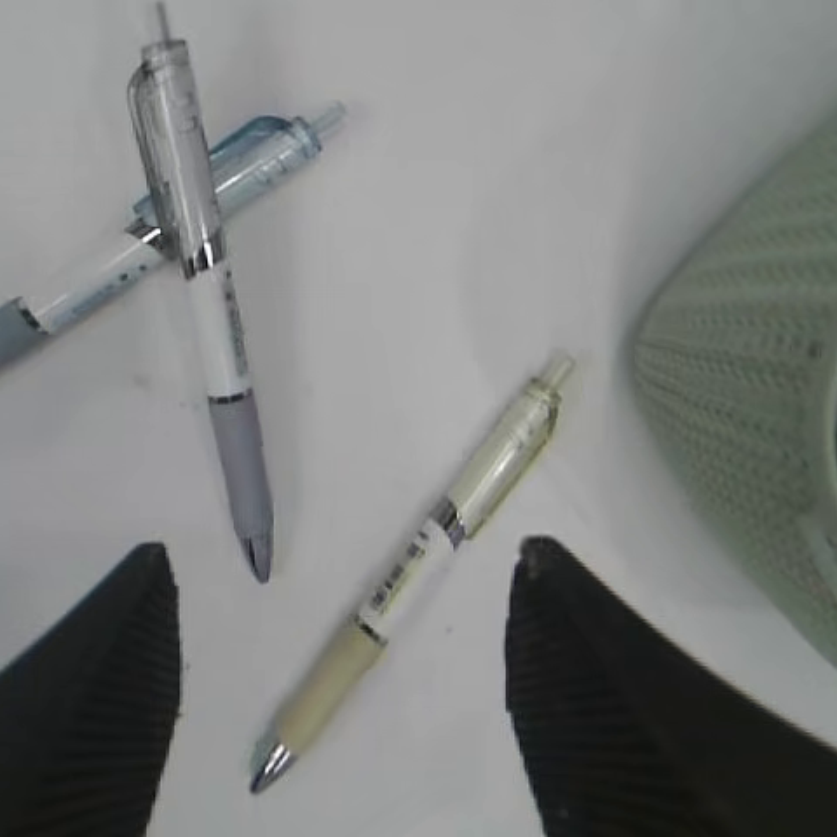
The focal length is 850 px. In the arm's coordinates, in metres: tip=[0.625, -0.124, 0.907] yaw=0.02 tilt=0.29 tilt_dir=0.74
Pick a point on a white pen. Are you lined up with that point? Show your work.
White pen: at (203, 297)
Spot straight below the gripper: (244, 390)
Error right in the picture ~ -0.010 m
Error up in the picture ~ 0.024 m
Picture right, in the arm's axes = (cos(yaw), sin(yaw)) = (cos(0.02), sin(0.02)) = (1.000, 0.020)
Picture up, in the arm's axes = (-sin(yaw), cos(yaw)) = (-0.020, 1.000)
Move = error right * picture right + error up * picture up = -0.010 * (1.000, 0.020) + 0.024 * (-0.020, 1.000) = (-0.010, 0.024) m
Target = tip + move = (0.625, -0.124) + (-0.010, 0.024) = (0.615, -0.100) m
Distance to move = sqrt((-0.010)**2 + 0.024**2) = 0.026 m
Lined up (within 0.02 m)? 0.026 >= 0.02, so no
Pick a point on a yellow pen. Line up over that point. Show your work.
Yellow pen: at (424, 558)
Spot straight below the gripper: (244, 390)
Error right in the picture ~ 0.049 m
Error up in the picture ~ -0.051 m
Picture right, in the arm's axes = (cos(yaw), sin(yaw)) = (cos(0.02), sin(0.02)) = (1.000, 0.020)
Picture up, in the arm's axes = (-sin(yaw), cos(yaw)) = (-0.020, 1.000)
Move = error right * picture right + error up * picture up = 0.049 * (1.000, 0.020) + (-0.051) * (-0.020, 1.000) = (0.050, -0.050) m
Target = tip + move = (0.625, -0.124) + (0.050, -0.050) = (0.675, -0.174) m
Distance to move = sqrt(0.050**2 + (-0.050)**2) = 0.071 m
Lined up to begin with (within 0.02 m)? 0.071 >= 0.02, so no
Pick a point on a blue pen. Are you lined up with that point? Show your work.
Blue pen: at (75, 288)
Spot straight below the gripper: (244, 390)
Error right in the picture ~ -0.040 m
Error up in the picture ~ 0.026 m
Picture right, in the arm's axes = (cos(yaw), sin(yaw)) = (cos(0.02), sin(0.02)) = (1.000, 0.020)
Picture up, in the arm's axes = (-sin(yaw), cos(yaw)) = (-0.020, 1.000)
Move = error right * picture right + error up * picture up = -0.040 * (1.000, 0.020) + 0.026 * (-0.020, 1.000) = (-0.041, 0.025) m
Target = tip + move = (0.625, -0.124) + (-0.041, 0.025) = (0.584, -0.099) m
Distance to move = sqrt((-0.041)**2 + 0.025**2) = 0.048 m
Lined up (within 0.02 m)? 0.048 >= 0.02, so no
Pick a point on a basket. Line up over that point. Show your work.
Basket: at (782, 421)
Spot straight below the gripper: (244, 390)
Error right in the picture ~ 0.101 m
Error up in the picture ~ 0.005 m (as if seen from straight overhead; perspective puts the point's pixel below the landing spot)
Picture right, in the arm's axes = (cos(yaw), sin(yaw)) = (cos(0.02), sin(0.02)) = (1.000, 0.020)
Picture up, in the arm's axes = (-sin(yaw), cos(yaw)) = (-0.020, 1.000)
Move = error right * picture right + error up * picture up = 0.101 * (1.000, 0.020) + 0.005 * (-0.020, 1.000) = (0.101, 0.007) m
Target = tip + move = (0.625, -0.124) + (0.101, 0.007) = (0.726, -0.117) m
Distance to move = sqrt(0.101**2 + 0.007**2) = 0.101 m
Lined up to begin with (within 0.02 m)? 0.101 >= 0.02, so no
